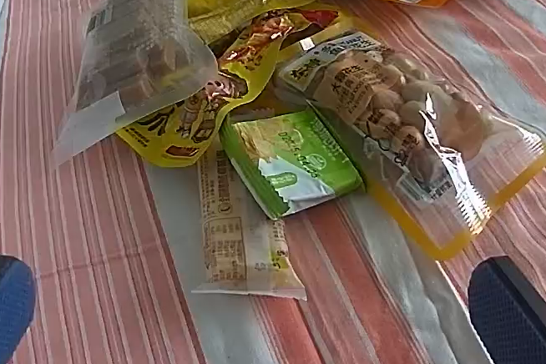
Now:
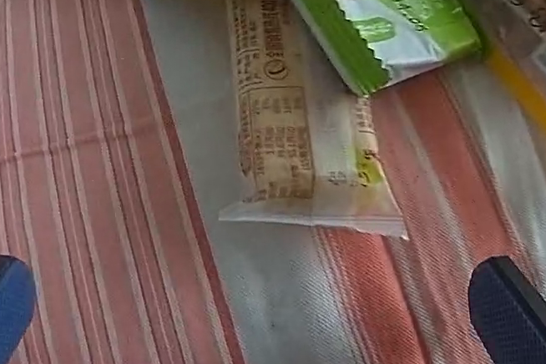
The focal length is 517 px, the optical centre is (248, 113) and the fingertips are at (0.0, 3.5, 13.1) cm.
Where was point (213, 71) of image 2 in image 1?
[191, 213]
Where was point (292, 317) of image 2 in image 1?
[239, 352]
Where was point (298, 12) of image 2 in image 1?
[238, 174]
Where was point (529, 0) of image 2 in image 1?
[394, 145]
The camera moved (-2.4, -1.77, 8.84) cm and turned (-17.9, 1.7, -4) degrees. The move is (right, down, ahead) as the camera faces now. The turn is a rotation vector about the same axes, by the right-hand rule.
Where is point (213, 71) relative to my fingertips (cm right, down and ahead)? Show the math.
In image 1: (191, 213)
Lens distortion: small
With the camera's turn undone = (191, 213) rotated by (17.9, -1.7, 4) degrees = (175, 45)
Parallax in x = 175 - 213 = -38 px
Pixels from centre = 175 - 248 = -73 px
Depth = (focal length × move right - pixels from centre × move ahead) / parallax = (517 × (-2.4) - (-73) × 8.84) / (-38) = (-1240.8 - (-645.32)) / (-38) = -595.48 / (-38) = 15.7 cm
Right of the camera = (x - centre x) × depth / focal length = (213 - 248) × 15.7 / 517 = -1.1 cm
Down from the camera = (y - centre y) × depth / focal length = (71 - 113) × 15.7 / 517 = -1.3 cm
Offset = (right, down, depth) - fingertips = (-1.1, -1.3, 15.7) - (0.0, 3.5, 13.1) = (-1.1, -4.8, 2.6) cm
Between the fingers? no
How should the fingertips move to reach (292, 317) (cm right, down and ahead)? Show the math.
In image 1: (239, 352)
Lens distortion: too large to triangulate
Estimated depth ≈ 11.6 cm
Right of the camera ≈ 1.1 cm
Down from the camera ≈ 4.8 cm
Offset = (right, down, depth) - fingertips = (1.1, 4.8, 11.6) - (0.0, 3.5, 13.1) = (1.1, 1.3, -1.5) cm
Between the fingers? yes
